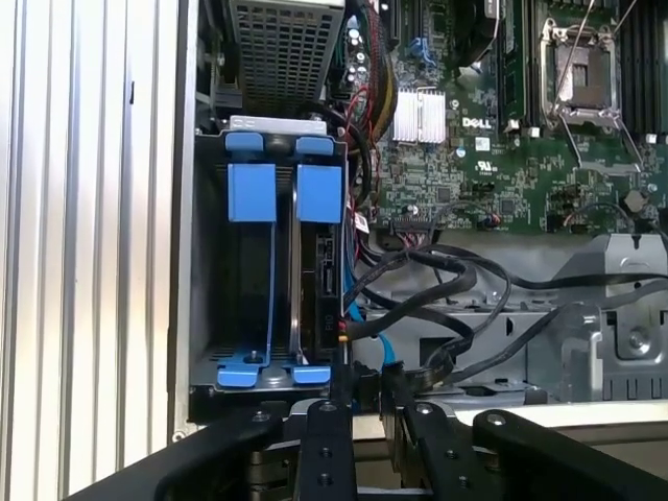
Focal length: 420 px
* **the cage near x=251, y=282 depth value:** 32.9 cm
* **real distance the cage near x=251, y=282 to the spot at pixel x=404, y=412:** 23.1 cm
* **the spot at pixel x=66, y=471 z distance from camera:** 29.8 cm
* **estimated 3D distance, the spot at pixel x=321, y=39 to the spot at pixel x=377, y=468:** 20.6 cm
